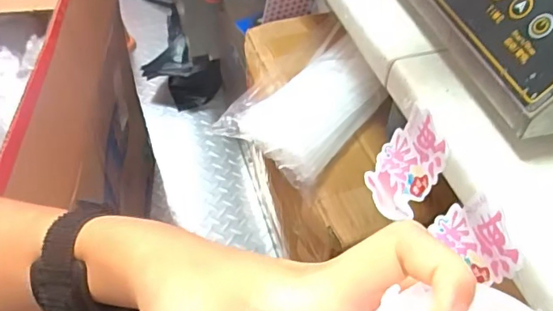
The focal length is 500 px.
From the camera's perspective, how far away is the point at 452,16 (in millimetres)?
317

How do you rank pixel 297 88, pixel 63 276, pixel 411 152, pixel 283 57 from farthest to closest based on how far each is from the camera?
1. pixel 283 57
2. pixel 297 88
3. pixel 411 152
4. pixel 63 276

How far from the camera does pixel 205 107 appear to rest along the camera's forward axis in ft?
4.838

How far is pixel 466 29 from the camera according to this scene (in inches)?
12.16

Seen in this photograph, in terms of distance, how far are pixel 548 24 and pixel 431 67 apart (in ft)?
0.289

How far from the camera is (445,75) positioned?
0.340 metres

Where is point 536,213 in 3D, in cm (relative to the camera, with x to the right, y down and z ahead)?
(14.0, 3.1, 26.8)

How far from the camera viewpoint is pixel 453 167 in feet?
0.972

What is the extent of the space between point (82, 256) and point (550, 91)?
0.818 feet

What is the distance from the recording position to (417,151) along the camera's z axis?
0.339 metres

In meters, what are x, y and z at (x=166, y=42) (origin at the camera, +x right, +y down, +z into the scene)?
(-0.370, -0.378, 1.672)

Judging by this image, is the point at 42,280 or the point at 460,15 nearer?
the point at 42,280

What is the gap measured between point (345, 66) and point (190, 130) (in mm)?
1005

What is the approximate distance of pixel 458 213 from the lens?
0.305 meters

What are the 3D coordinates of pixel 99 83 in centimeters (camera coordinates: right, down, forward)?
(-28.2, -11.5, 79.4)

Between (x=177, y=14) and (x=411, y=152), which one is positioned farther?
(x=177, y=14)

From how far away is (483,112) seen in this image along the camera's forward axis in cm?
31.2

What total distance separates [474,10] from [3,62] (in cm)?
79.5

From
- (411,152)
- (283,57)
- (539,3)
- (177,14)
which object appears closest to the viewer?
(539,3)

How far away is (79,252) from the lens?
0.242 meters

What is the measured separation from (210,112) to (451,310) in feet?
4.429

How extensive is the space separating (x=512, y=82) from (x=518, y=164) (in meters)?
0.048

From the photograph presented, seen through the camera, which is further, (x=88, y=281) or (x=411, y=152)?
(x=411, y=152)
